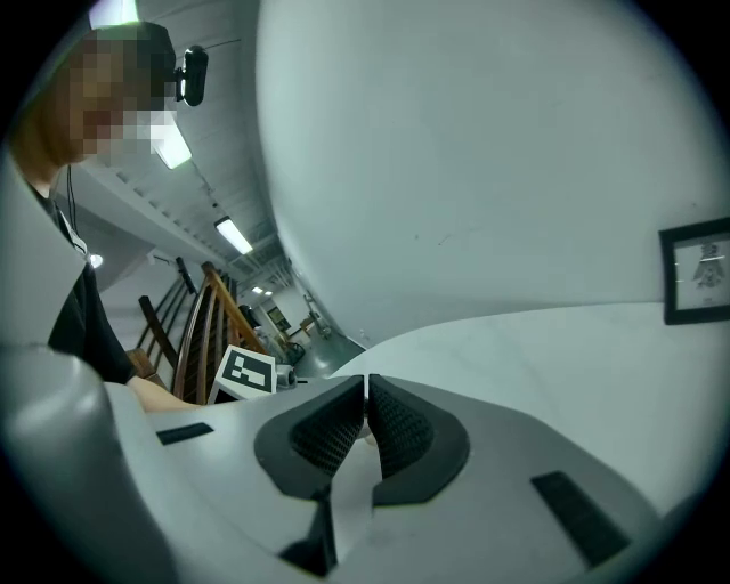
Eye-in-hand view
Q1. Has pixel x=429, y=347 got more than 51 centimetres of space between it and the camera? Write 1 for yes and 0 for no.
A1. 0

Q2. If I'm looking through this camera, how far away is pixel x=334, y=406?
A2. approximately 0.077 metres

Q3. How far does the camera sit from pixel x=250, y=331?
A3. approximately 2.325 metres

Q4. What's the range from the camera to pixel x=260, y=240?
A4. approximately 2.813 metres

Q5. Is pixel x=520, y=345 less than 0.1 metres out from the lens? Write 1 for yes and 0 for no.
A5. 0

